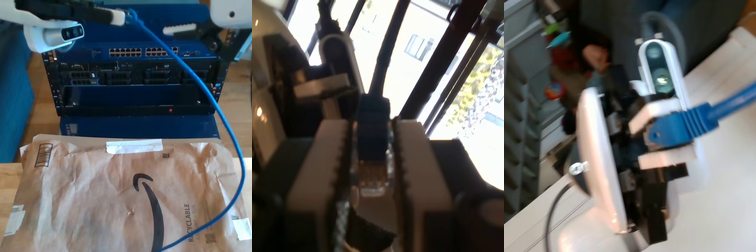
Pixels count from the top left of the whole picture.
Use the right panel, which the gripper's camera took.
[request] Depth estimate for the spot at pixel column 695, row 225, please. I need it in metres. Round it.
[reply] 1.61 m.
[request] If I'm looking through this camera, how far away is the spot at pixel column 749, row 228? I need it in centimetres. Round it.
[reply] 160 cm.
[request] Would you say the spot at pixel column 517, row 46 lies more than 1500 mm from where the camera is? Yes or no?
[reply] Yes.
